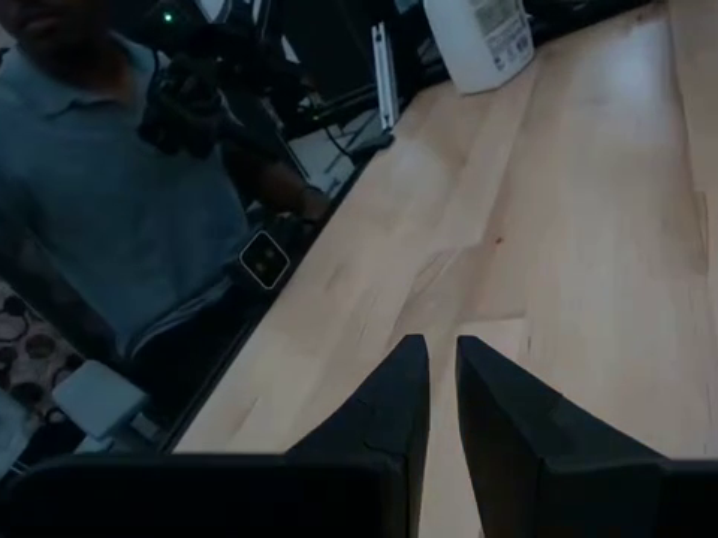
**Question:** depth from camera for the narrow slit near x=442, y=351
Use metres.
**Answer:** approximately 0.289 m

**Question:** Measure the surface at x=608, y=88 to the surface at x=675, y=450, straight line. Use metres.
**Answer:** approximately 0.365 m

**Question:** Checking: how far is the surface at x=204, y=29 from my camera right now? Use metres.
**Answer:** approximately 0.734 m

